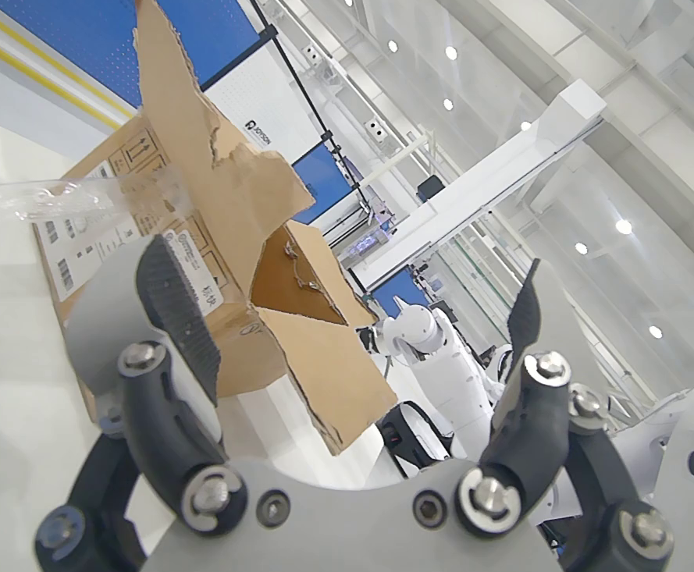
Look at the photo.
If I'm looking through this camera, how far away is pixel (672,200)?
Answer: It's 4.49 meters away.
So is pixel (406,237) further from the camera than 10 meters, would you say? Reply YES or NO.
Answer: NO
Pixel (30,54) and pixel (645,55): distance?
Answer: My estimate is 5.85 meters.
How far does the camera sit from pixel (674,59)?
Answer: Looks like 3.71 meters.
